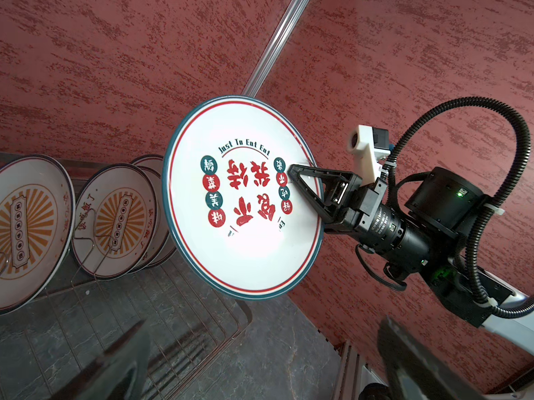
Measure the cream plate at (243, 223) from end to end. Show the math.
Real size ≈ 19.0 cm
Opposite edges: (229, 96), (252, 299)
Size in pixels = sqrt((252 - 229)^2 + (299 - 96)^2) = 204 px
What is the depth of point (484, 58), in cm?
54.0
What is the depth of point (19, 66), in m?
0.376
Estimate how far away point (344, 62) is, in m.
0.680
